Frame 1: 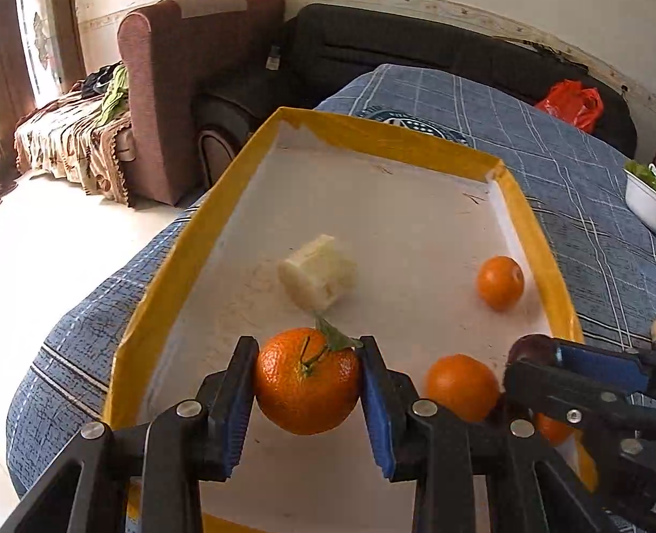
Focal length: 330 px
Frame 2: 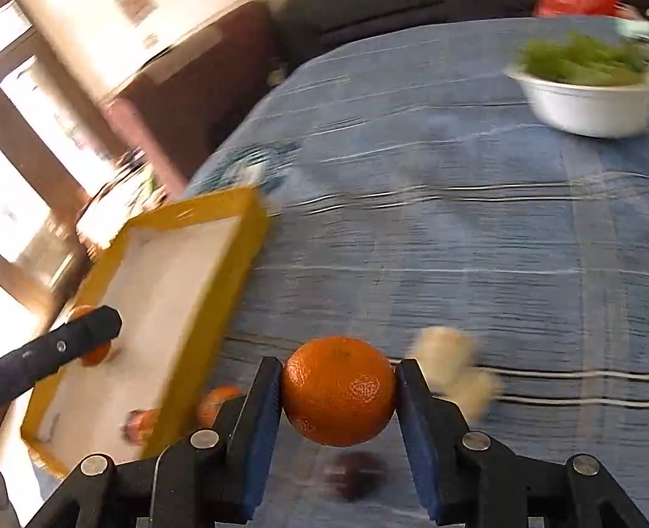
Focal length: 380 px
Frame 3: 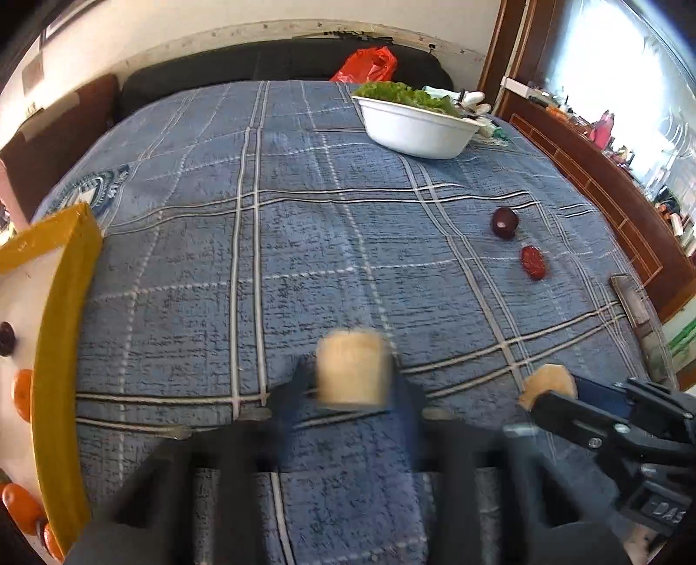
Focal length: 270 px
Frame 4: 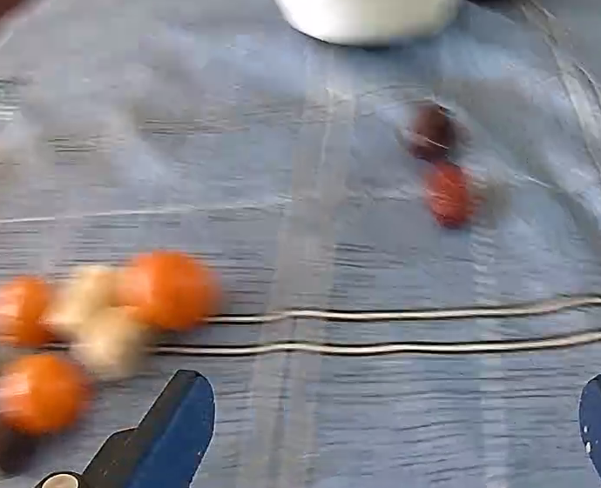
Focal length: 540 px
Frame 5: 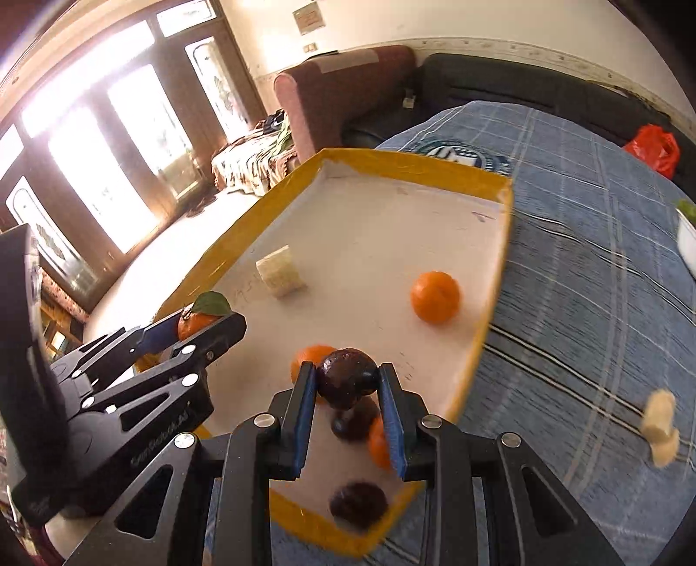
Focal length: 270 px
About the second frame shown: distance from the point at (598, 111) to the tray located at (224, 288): 0.34 m.
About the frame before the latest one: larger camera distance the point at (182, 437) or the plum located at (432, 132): The plum located at (432, 132).
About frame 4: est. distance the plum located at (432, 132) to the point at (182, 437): 0.20 m.
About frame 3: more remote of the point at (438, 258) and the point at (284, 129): The point at (284, 129).
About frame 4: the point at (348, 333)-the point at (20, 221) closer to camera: The point at (348, 333).
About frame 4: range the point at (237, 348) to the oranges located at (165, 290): 0.04 m.
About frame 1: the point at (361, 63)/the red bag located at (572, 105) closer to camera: The red bag located at (572, 105).
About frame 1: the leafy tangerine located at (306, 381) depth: 0.10 m.
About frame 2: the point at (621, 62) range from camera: 0.22 m.
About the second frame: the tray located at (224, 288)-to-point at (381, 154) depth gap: 0.06 m.
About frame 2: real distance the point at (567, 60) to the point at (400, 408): 0.30 m.
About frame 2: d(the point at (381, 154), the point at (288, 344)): 0.22 m.
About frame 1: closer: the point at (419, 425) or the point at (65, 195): The point at (419, 425).
